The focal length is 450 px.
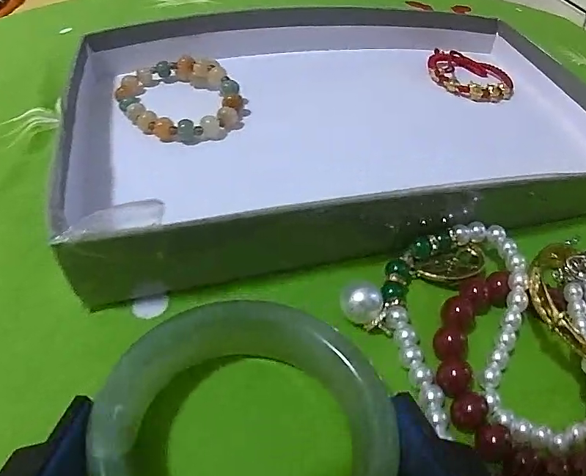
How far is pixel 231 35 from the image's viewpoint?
25.2cm

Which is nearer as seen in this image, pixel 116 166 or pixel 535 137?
pixel 116 166

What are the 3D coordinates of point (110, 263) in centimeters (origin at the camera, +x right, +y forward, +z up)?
(-5.3, 12.5, -0.7)

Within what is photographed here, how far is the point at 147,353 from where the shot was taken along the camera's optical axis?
4.39 inches

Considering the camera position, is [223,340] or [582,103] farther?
[582,103]

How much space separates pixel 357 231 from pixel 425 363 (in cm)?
4.7

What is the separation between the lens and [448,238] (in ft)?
0.513

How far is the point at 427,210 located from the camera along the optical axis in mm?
149

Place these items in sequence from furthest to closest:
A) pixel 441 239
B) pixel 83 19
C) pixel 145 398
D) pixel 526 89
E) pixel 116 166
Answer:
pixel 83 19 → pixel 526 89 → pixel 116 166 → pixel 441 239 → pixel 145 398

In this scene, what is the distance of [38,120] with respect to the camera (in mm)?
215

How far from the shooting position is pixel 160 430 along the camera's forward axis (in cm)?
11.5

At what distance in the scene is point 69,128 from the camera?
6.37 inches

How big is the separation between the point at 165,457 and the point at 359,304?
0.073 metres

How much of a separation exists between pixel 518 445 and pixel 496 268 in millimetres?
70

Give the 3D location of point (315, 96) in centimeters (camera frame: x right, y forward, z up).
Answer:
(1.3, 23.2, 7.5)

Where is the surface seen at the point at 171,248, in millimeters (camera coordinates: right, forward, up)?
(-35, 128, -3)

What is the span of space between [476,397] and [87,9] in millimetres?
418

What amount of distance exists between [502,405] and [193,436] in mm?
94

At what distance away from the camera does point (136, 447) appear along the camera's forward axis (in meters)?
0.111

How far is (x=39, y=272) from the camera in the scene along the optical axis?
0.147 meters

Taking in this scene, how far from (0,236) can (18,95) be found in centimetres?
13.0

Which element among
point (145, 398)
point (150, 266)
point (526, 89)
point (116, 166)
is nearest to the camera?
point (145, 398)

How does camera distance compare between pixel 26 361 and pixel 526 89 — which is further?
pixel 526 89
